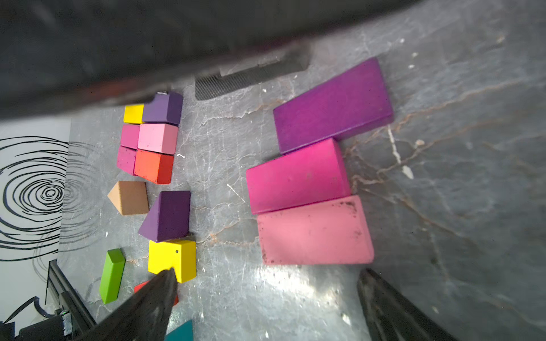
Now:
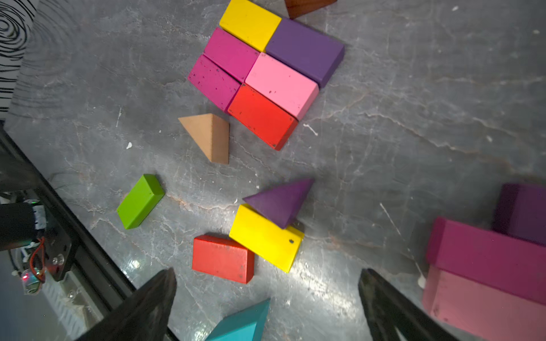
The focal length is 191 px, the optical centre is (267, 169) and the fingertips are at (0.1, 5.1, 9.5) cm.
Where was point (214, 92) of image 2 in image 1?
[127, 165]
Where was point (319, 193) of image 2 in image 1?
[195, 200]
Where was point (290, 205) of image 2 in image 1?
[156, 218]
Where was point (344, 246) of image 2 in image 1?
[218, 236]
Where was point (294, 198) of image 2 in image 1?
[157, 211]
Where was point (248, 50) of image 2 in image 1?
[136, 127]
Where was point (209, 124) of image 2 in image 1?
[117, 188]
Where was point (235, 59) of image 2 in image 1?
[132, 137]
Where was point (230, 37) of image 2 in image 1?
[129, 126]
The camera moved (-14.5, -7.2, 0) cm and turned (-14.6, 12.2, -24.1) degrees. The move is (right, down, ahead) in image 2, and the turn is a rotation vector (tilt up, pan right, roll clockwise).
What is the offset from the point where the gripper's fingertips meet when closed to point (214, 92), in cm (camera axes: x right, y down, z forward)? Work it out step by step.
In image 1: (127, 165)
Lens distortion: small
With the camera's turn undone = (127, 165) rotated by (14.6, -12.2, 24.1) degrees = (66, 22)
Parallax in x = 66 − 214 = -148 px
Pixels from centre = 66 − 267 = -201 px
Depth = (focal length × move right − pixels from centre × move ahead) ÷ parallax = (191 × (-14.5) − (-201) × 0) ÷ (-148) = (-2769.5 − 0) ÷ (-148) = -2769.5 ÷ (-148) = 18.7 cm
Right of the camera ≈ -5.2 cm
Down from the camera ≈ -7.0 cm
From the fingertips = (right, down, depth) − fingertips = (-5.2, -7.0, 18.7) − (0.1, 5.1, 9.5) = (-5.3, -12.1, 9.2) cm
Between the fingers? no
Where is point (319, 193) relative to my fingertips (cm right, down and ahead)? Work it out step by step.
In image 1: (195, 200)
Lens distortion: small
With the camera's turn undone = (195, 200) rotated by (14.6, -12.2, 24.1) degrees = (147, 107)
Parallax in x = 147 − 319 = -172 px
Pixels from centre = 147 − 267 = -120 px
Depth = (focal length × move right − pixels from centre × move ahead) ÷ parallax = (191 × (-14.5) − (-120) × 0) ÷ (-172) = (-2769.5 − 0) ÷ (-172) = -2769.5 ÷ (-172) = 16.1 cm
Right of the camera ≈ 4.4 cm
Down from the camera ≈ 1.8 cm
From the fingertips = (right, down, depth) − fingertips = (4.4, 1.8, 16.1) − (0.1, 5.1, 9.5) = (4.3, -3.3, 6.6) cm
Between the fingers? no
